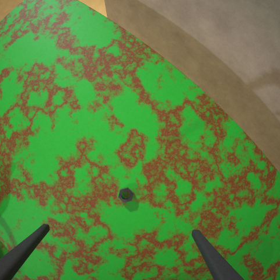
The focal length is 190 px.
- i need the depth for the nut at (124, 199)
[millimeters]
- Around 219 millimeters
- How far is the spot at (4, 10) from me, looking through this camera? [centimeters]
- Around 98.6 centimeters
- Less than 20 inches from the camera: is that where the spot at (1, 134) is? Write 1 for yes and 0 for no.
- 1
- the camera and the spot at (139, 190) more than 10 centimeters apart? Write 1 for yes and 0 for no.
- 1
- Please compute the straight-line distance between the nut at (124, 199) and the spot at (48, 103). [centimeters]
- Around 15.8 centimeters
